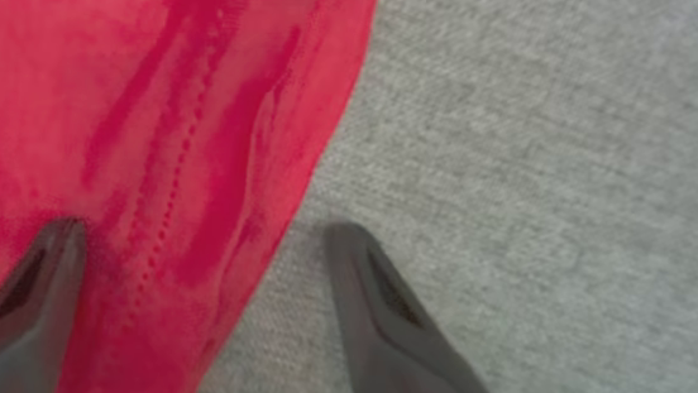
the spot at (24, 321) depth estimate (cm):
7
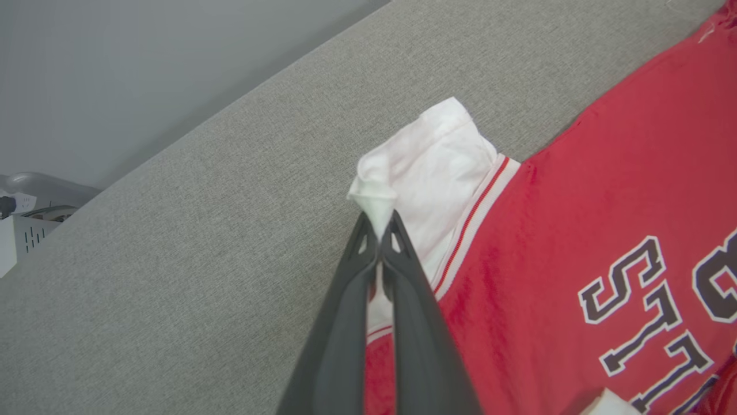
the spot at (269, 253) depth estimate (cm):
20
